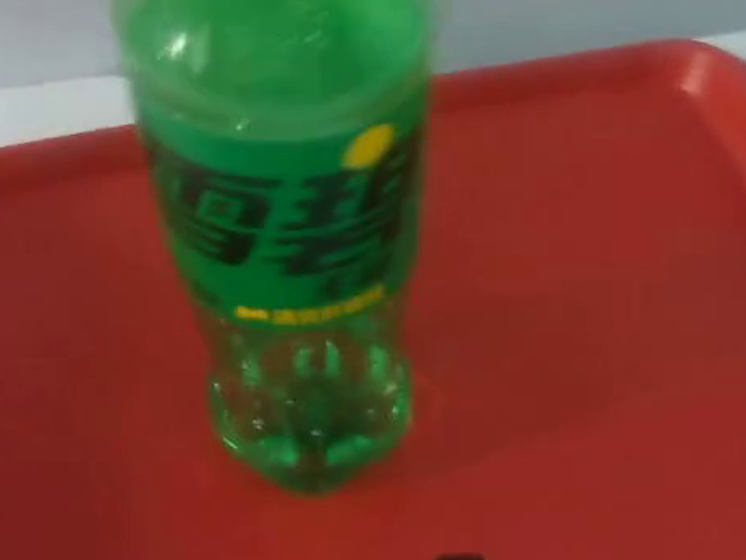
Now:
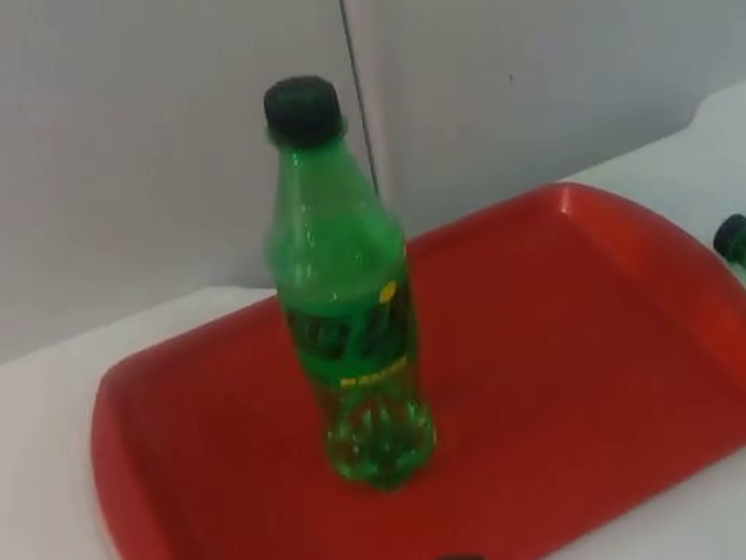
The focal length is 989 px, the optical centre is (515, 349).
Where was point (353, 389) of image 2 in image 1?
[262, 327]
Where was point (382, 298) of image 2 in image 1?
[355, 158]
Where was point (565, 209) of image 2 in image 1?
[689, 85]
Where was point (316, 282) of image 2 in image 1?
[205, 80]
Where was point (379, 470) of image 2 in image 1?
[298, 459]
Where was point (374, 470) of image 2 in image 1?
[290, 458]
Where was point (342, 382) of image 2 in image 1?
[239, 311]
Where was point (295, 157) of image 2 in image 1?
out of view
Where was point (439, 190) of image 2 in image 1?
[502, 8]
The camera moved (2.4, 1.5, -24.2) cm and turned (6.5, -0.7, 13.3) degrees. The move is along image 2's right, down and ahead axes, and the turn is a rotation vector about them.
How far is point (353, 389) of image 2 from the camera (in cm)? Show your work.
Match in image 1: (262, 327)
Lens distortion: small
Corrected for the turn = (262, 327) rotated by (-6.5, 0.7, -13.3) degrees = (288, 496)
Disparity in y = 496 − 389 = 107 px
Pixels from centre = 496 − 349 = 147 px
Depth = (focal length × move down − pixels from centre × move ahead) / disparity = (989 × 1.5 − 147 × (-24.2)) / 107 = (1483.5 − (-3557.4)) / 107 = 5040.9 / 107 = 47.1 cm
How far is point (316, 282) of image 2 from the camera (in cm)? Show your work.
Match in image 1: (205, 80)
Lens distortion: small
Corrected for the turn = (205, 80) rotated by (-6.5, 0.7, -13.3) degrees = (185, 272)
Disparity in x = 185 − 316 = -131 px
Pixels from centre = 185 − 515 = -330 px
Depth = (focal length × move right − pixels from centre × move ahead) / disparity = (989 × 2.4 − (-330) × (-24.2)) / (-131) = (2373.6 − 7986) / (-131) = -5612.4 / (-131) = 42.8 cm
